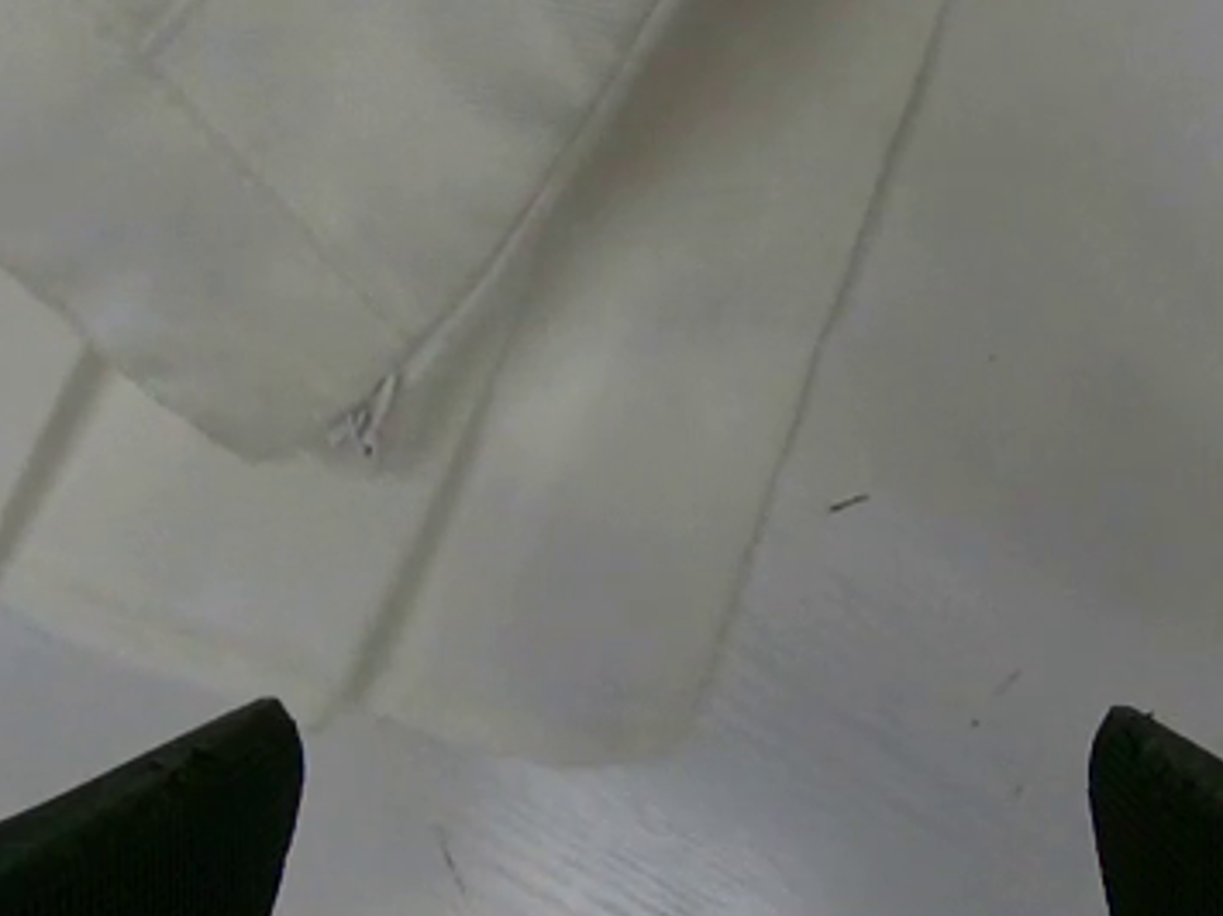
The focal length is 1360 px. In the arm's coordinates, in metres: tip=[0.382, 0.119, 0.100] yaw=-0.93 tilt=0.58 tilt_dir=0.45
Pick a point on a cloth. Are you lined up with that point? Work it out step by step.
Cloth: pixel (425, 108)
Where the gripper would land: (651, 526)
Gap right in the image ≈ -0.028 m
Gap up in the image ≈ 0.067 m
Image right, in the arm's axes = (cos(yaw), sin(yaw)) = (cos(-0.93), sin(-0.93)) = (0.598, -0.802)
Image up, in the arm's axes = (-sin(yaw), cos(yaw)) = (0.802, 0.598)
Move = gap right × image right + gap up × image up = -0.028 × (0.598, -0.802) + 0.067 × (0.802, 0.598) = (0.037, 0.063) m
Goal = tip + move = (0.382, 0.119) + (0.037, 0.063) = (0.419, 0.182) m
Length of the move = √(0.037² + 0.063²) = 0.073 m
Lined up (within 0.02 m)? 0.073 ≥ 0.02, so no
